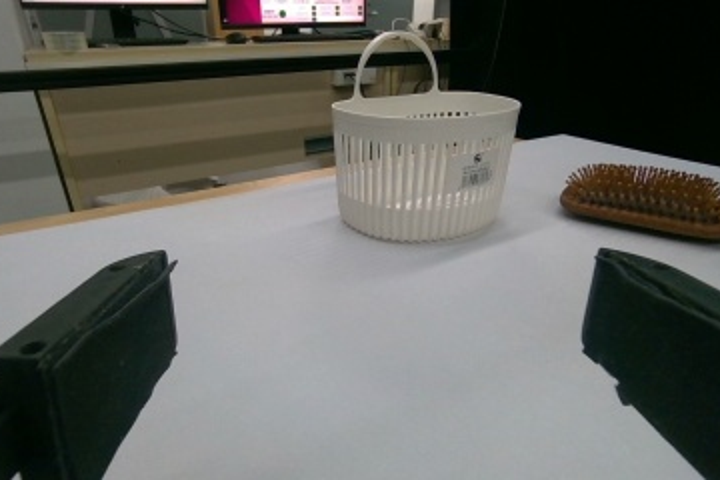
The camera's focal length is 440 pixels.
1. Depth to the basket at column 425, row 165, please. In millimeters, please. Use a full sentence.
The estimated depth of the basket at column 425, row 165 from the camera is 319 mm.
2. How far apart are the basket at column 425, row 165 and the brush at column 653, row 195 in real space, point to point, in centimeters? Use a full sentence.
The actual distance between the basket at column 425, row 165 and the brush at column 653, row 195 is close to 20.4 cm.
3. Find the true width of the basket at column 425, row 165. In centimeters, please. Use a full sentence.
Side to side, the width of the basket at column 425, row 165 is about 14.2 cm.
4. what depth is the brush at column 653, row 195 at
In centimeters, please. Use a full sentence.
The brush at column 653, row 195 sits 35.9 cm from the camera.
